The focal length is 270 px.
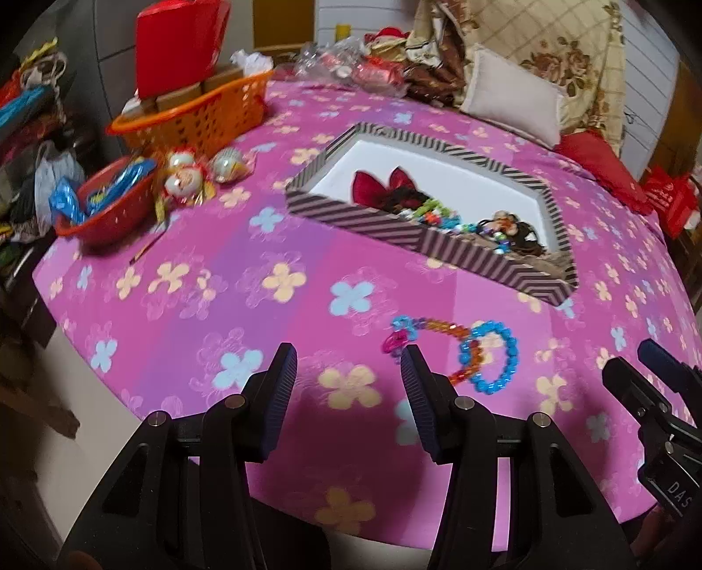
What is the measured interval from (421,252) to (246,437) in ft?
0.768

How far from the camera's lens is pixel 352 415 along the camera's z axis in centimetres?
17.2

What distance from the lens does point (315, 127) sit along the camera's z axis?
0.458 m

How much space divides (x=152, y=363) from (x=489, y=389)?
27.6cm

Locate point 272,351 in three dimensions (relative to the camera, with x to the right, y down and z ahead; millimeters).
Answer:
(-60, 50, 197)

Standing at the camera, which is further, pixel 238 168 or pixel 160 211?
pixel 238 168

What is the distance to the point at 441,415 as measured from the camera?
0.239 feet

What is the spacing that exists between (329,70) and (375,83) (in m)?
0.185

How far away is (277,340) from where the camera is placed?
0.665ft

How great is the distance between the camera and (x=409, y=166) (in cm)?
37.0

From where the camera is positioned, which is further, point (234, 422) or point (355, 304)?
point (355, 304)

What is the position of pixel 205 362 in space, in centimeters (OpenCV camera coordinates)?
(-11.4, 6.1, 18.5)

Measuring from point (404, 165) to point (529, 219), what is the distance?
7.98 inches

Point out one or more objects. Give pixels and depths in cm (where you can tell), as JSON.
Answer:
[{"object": "red bowl", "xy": [104, 205]}, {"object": "multicoloured bead bracelet", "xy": [432, 347]}, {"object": "striped box", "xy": [395, 230], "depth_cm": 25.3}, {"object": "blue bead bracelet", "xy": [493, 362]}, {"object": "orange basket", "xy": [197, 115], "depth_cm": 29.4}, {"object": "red bow", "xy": [377, 186], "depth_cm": 27.3}]

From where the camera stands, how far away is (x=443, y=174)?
1.195 feet

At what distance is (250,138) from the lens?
42.5cm

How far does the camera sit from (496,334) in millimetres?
215

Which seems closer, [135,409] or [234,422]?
[234,422]
